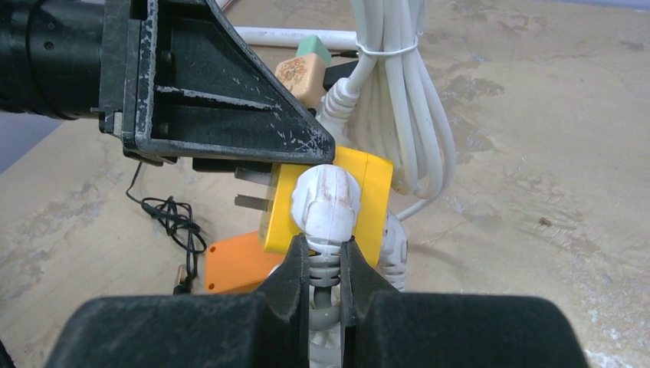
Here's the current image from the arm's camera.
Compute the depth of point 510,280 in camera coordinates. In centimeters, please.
26.8

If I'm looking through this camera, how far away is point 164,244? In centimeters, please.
36.7

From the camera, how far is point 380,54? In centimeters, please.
14.0

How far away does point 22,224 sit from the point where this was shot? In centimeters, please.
43.7

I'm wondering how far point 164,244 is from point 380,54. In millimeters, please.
328

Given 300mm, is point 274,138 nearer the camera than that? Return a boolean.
true

